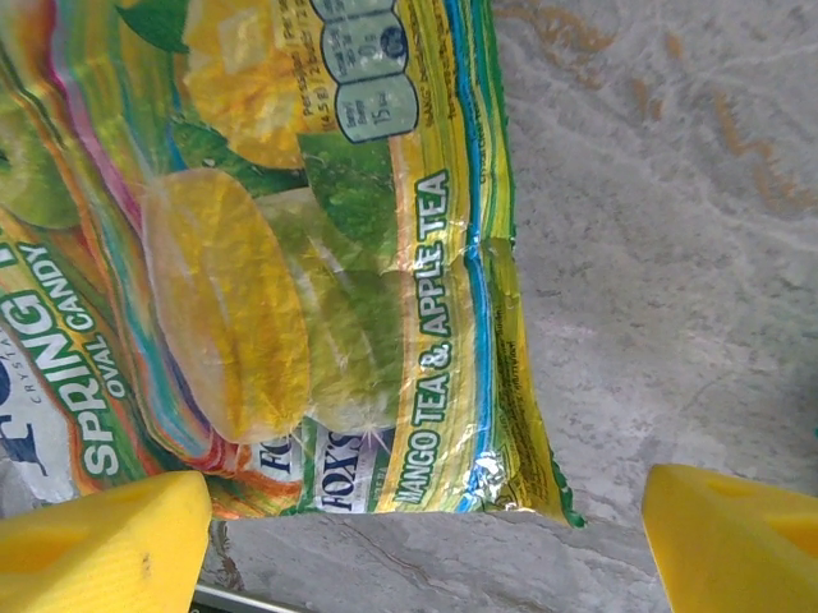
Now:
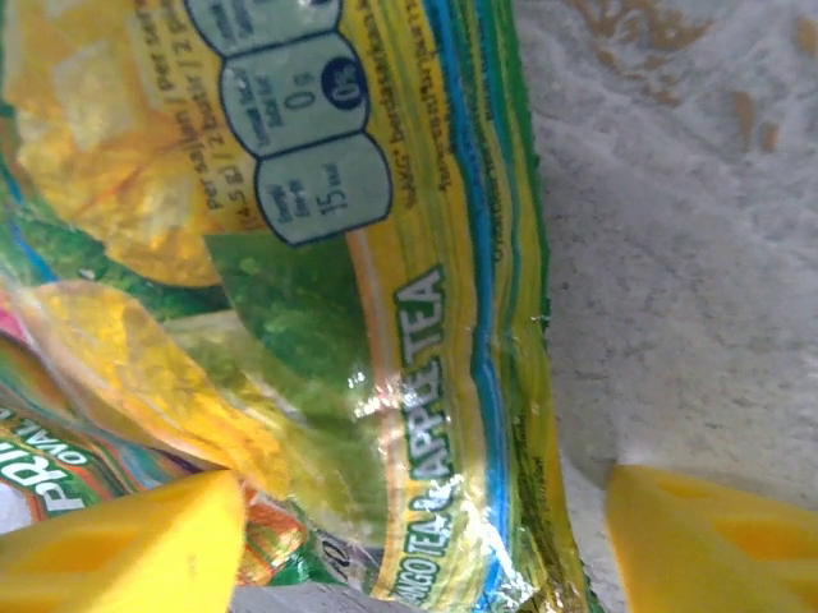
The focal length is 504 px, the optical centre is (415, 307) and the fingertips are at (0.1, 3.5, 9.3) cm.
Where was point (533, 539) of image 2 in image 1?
[508, 425]
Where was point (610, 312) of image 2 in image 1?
[560, 240]
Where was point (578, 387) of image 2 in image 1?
[539, 303]
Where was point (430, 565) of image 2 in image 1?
[432, 436]
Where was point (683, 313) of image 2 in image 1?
[610, 238]
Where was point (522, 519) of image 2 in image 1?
[500, 401]
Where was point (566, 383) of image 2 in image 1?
[530, 300]
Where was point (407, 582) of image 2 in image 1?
[412, 467]
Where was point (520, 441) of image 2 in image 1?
[498, 329]
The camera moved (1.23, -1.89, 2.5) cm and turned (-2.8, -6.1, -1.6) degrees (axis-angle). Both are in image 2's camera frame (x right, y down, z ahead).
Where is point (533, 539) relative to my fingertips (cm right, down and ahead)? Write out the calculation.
In image 1: (508, 425)
Lens distortion: small
Without the rotation = (508, 425) rotated by (2.8, 6.1, 1.6) degrees = (560, 405)
Disparity in y = 405 - 539 = -134 px
Pixels from centre = 405 - 307 = 98 px
Depth = (focal length * move down - pixels from centre * move ahead) / disparity = (504 * (-1.89) - 98 * 2.5) / (-134) = (-952.56 - 245) / (-134) = -1197.56 / (-134) = 8.9 cm
Right of the camera = (x - centre x) * depth / focal length = (533 - 415) * 8.9 / 504 = 2.1 cm
Down from the camera = (y - centre y) * depth / focal length = (539 - 307) * 8.9 / 504 = 4.1 cm
Offset = (right, down, depth) - fingertips = (2.1, 4.1, 8.9) - (0.1, 3.5, 9.3) = (2.0, 0.6, -0.4) cm
Between the fingers? yes
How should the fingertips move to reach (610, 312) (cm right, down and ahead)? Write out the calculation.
In image 1: (560, 240)
Lens distortion: small
Without the rotation = (560, 240) rotated by (2.8, 6.1, 1.6) degrees = (624, 217)
Disparity in y = 217 - 312 = -95 px
Pixels from centre = 217 - 307 = -90 px
Depth = (focal length * move down - pixels from centre * move ahead) / disparity = (504 * (-1.89) - (-90) * 2.5) / (-95) = (-952.56 - (-225)) / (-95) = -727.56 / (-95) = 7.7 cm
Right of the camera = (x - centre x) * depth / focal length = (610 - 415) * 7.7 / 504 = 3.0 cm
Down from the camera = (y - centre y) * depth / focal length = (312 - 307) * 7.7 / 504 = 0.1 cm
Offset = (right, down, depth) - fingertips = (3.0, 0.1, 7.7) - (0.1, 3.5, 9.3) = (2.9, -3.4, -1.6) cm
Between the fingers? no
